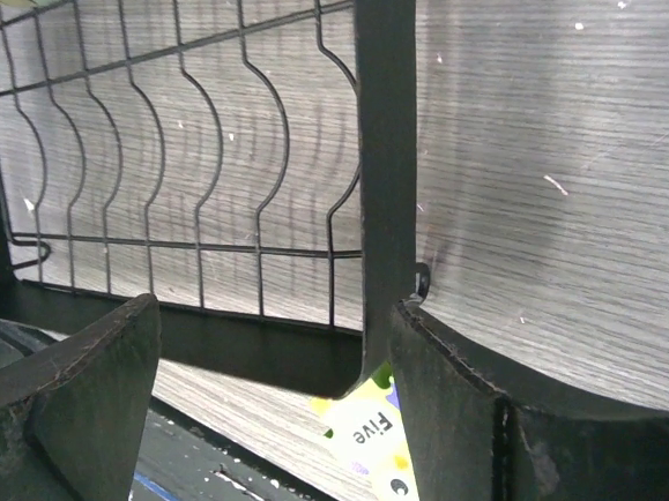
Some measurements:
Q: How far from the camera would you say point (15, 276) is?
A: Roughly 32.3 cm from the viewpoint.
Q: Need depth of point (606, 319) from the camera.
A: It's roughly 17.9 cm from the lens.
Q: Estimate, in the real 3D scene, the distance from point (599, 101) to point (136, 146).
A: Estimated: 22.1 cm.
Q: Quick one: point (599, 101) or point (136, 146), which is farther out from the camera?
A: I'd go with point (136, 146).
Q: Is the distance from the camera to point (309, 126) greater than the distance to point (614, 162)? True or false?
A: true
Q: How far is point (477, 208) from me, looking through this camera?
A: 19.1 cm, roughly.
Q: Between point (614, 162) and point (477, 208), what's the distance?
A: It's about 4.5 cm.
Q: How far off is point (606, 319) from point (15, 276)?
A: It's about 34.4 cm.
